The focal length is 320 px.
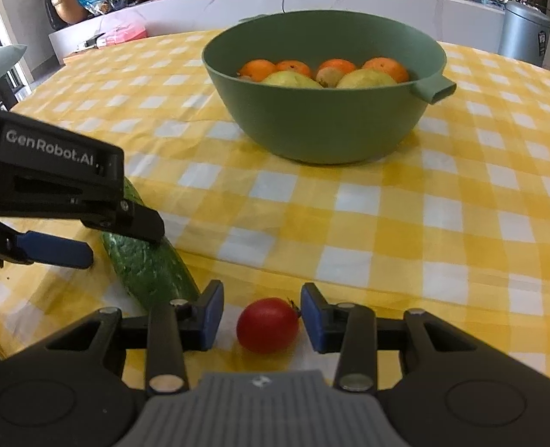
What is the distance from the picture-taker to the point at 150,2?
4.882ft

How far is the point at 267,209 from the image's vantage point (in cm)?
22.0

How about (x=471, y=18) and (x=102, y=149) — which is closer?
(x=102, y=149)

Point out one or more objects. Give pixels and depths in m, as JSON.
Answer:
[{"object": "green bowl", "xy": [323, 130], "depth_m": 0.194}, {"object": "tomato", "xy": [267, 331], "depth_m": 0.129}]

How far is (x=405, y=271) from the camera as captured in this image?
7.02 inches

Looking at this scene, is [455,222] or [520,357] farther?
[455,222]

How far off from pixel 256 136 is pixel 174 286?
12.8cm

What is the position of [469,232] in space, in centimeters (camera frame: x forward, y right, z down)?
(19.0, 13.1, 0.7)

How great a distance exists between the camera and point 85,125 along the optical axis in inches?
13.09

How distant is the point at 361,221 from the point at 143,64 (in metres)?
0.44

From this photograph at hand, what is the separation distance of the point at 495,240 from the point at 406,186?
77mm

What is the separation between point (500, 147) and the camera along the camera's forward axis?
243 millimetres

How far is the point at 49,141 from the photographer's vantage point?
0.08 m

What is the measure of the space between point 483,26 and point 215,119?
1.62 m

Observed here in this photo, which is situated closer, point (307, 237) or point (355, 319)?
point (355, 319)

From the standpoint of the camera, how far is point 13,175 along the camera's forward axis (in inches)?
2.94

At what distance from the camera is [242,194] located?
9.12 inches

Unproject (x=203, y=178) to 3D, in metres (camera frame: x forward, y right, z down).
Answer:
(0.247, -0.056, -0.035)
